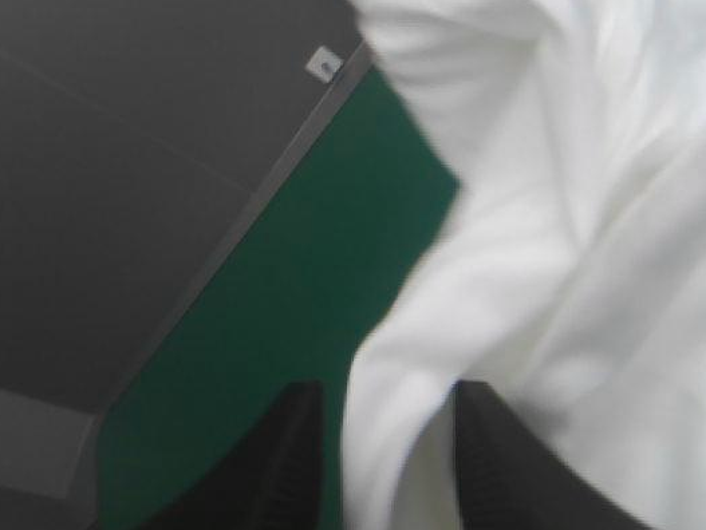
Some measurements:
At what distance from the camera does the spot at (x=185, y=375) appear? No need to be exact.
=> 55 cm
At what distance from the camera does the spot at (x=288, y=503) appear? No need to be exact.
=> 9 cm
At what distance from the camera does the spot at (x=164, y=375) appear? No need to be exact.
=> 58 cm
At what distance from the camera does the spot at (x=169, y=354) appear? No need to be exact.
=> 59 cm
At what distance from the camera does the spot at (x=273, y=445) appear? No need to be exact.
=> 9 cm
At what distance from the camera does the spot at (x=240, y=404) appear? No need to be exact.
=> 47 cm
